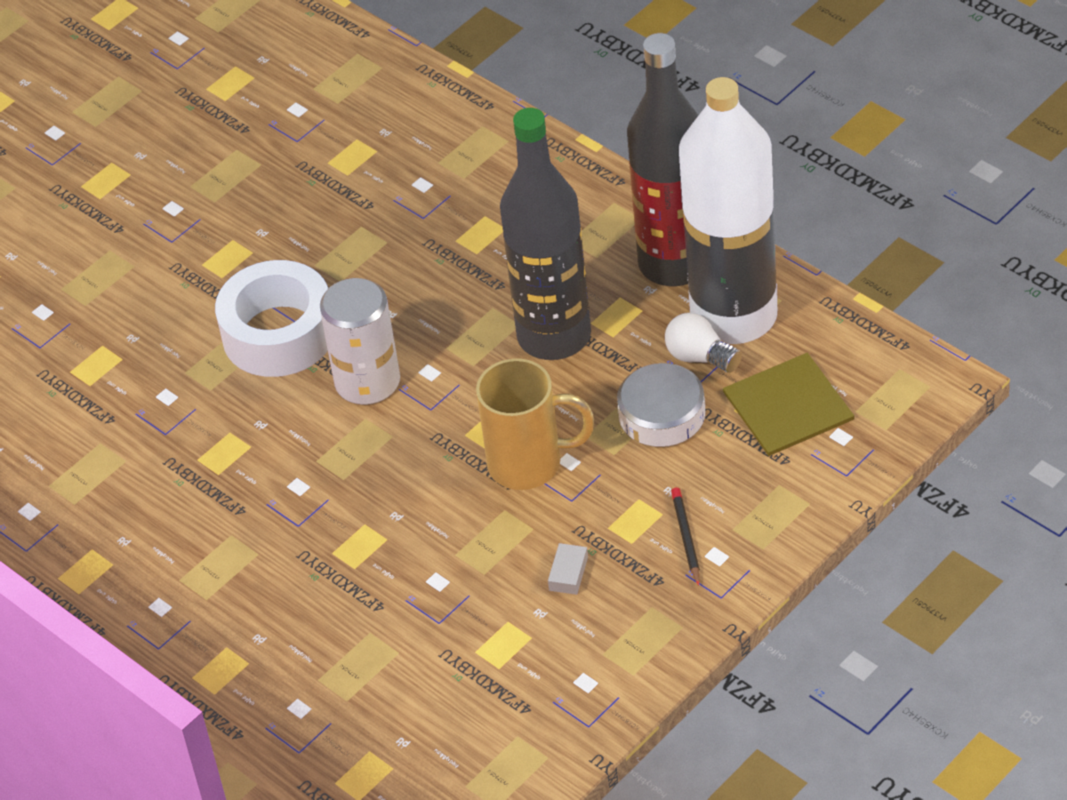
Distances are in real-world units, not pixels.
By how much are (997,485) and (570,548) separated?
105.2cm

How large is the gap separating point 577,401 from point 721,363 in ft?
0.591

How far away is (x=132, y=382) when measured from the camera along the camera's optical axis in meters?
3.249

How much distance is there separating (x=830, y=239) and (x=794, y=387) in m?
1.104

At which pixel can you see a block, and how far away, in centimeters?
[567, 569], 302.8 centimeters

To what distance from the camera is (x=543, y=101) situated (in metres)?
4.457

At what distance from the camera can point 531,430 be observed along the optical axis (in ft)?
10.014

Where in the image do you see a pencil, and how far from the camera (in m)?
(685,532), 3.052 m

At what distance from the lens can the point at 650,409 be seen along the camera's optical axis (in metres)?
3.122

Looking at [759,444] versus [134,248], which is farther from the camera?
[134,248]

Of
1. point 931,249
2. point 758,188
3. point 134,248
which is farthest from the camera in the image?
point 931,249

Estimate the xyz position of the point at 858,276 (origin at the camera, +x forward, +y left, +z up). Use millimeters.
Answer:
(4194, -424, 161)

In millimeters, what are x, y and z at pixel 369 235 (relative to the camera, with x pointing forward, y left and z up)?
(3357, 171, 172)

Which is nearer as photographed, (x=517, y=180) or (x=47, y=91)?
(x=517, y=180)

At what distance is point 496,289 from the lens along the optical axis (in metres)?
3.291

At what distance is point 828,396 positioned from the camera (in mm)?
3152

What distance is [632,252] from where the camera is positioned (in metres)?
3.310

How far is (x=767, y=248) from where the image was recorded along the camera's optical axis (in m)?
3.138

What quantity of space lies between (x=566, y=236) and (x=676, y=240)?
165 millimetres
